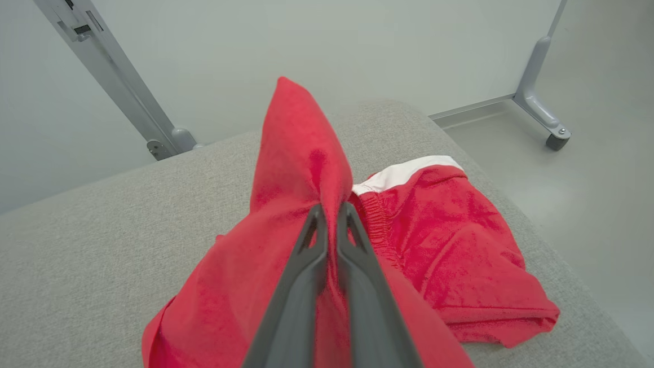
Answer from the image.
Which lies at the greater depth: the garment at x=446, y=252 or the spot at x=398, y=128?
The spot at x=398, y=128 is further.
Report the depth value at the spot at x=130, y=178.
Looks like 36.1 cm.
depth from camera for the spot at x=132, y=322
That's 23.1 cm.
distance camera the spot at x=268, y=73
I'd say 52.6 cm.
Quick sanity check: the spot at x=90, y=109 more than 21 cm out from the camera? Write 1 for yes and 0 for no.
1
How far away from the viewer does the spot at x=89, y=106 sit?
The depth is 48.5 cm.
